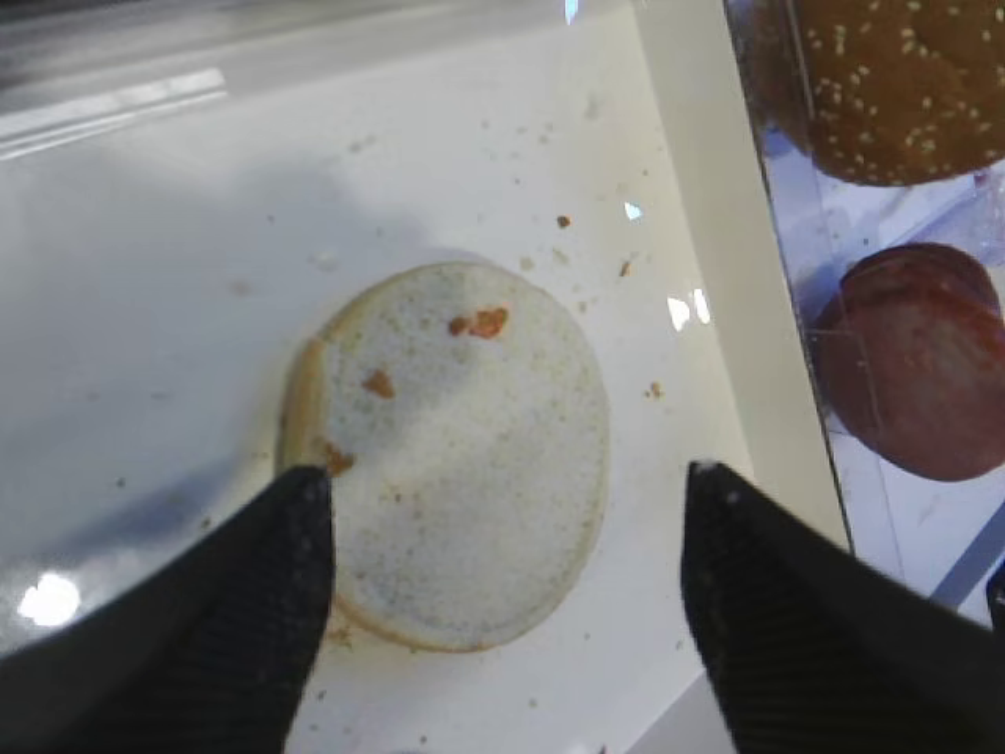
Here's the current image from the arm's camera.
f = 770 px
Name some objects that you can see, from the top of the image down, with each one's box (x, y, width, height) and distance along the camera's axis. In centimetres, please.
1. sesame burger bun: [743, 0, 262, 185]; 21.1 cm
2. white tray: [0, 0, 843, 754]; 15.4 cm
3. clear plastic container: [727, 0, 278, 622]; 21.6 cm

